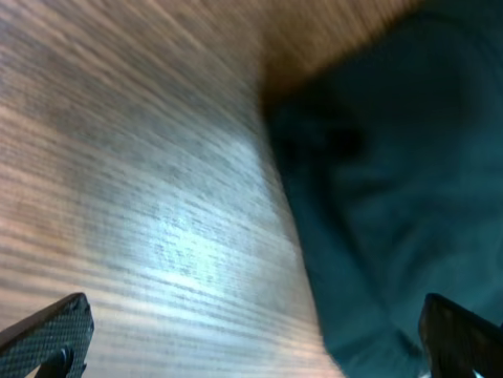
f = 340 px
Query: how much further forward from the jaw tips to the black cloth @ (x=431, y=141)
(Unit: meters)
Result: Looking down the gripper's axis, the fingertips are behind the black cloth by 0.05 meters.
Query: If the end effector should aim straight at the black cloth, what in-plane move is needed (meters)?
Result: To line the gripper up with the black cloth, it should move 0.07 meters to the right and 0.03 meters up.
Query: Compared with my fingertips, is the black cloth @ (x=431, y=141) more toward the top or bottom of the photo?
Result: The black cloth @ (x=431, y=141) is closer to the top edge than the fingertips.
